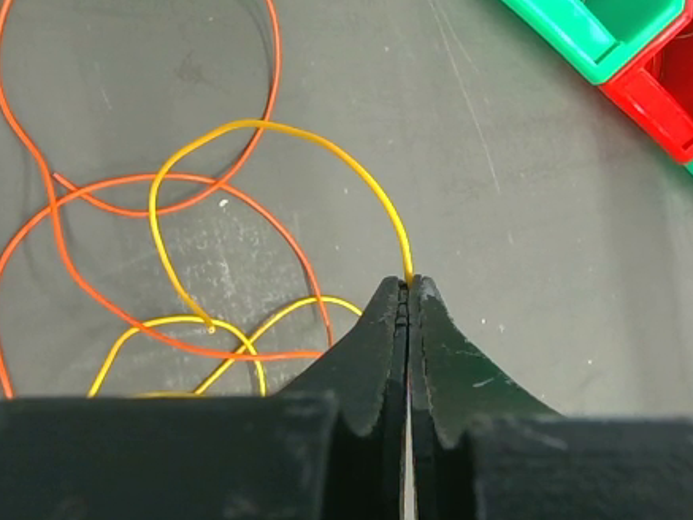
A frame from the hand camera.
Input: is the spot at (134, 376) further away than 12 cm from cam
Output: yes
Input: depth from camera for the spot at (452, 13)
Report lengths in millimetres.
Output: Approximately 344 mm.
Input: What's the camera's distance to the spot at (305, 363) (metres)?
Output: 0.286 m from the camera.
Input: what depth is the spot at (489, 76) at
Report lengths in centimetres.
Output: I'd say 36.2 cm.
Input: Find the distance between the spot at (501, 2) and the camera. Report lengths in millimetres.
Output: About 370 mm from the camera.
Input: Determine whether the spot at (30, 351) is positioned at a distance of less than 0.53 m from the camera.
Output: yes
